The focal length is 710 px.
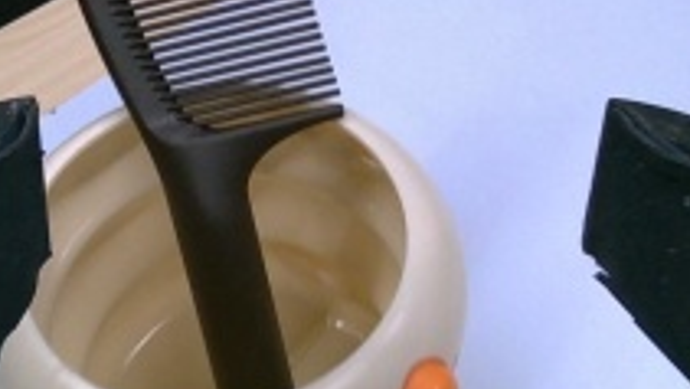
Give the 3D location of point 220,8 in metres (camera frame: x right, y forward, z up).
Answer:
(-0.027, 0.148, 0.040)

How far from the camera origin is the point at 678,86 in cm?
31.9

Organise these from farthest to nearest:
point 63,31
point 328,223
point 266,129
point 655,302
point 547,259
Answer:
point 63,31, point 547,259, point 328,223, point 266,129, point 655,302

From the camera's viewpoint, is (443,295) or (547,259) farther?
(547,259)

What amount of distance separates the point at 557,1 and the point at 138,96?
0.867 ft

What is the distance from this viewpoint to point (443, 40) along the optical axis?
13.08 inches

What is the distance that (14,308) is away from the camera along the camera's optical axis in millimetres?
86

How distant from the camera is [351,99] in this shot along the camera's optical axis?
30.5 cm

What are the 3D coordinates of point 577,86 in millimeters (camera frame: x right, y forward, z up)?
(100, 316, 47)

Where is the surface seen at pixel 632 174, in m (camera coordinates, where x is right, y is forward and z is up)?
(0.036, 0.093, 0.003)

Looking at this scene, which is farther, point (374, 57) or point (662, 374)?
point (374, 57)

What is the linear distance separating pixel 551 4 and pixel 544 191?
0.399ft

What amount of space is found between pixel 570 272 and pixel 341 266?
0.297 feet

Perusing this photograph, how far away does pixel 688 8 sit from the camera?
14.00 inches

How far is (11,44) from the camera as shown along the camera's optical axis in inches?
14.13

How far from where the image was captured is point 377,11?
0.345m

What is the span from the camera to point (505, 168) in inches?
11.19

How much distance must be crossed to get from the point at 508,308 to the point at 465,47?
0.445 feet

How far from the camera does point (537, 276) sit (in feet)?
0.834

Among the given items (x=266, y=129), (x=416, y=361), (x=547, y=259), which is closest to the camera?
(x=416, y=361)

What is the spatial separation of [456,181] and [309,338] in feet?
0.305

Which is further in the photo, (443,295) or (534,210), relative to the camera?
(534,210)

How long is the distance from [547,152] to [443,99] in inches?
1.89
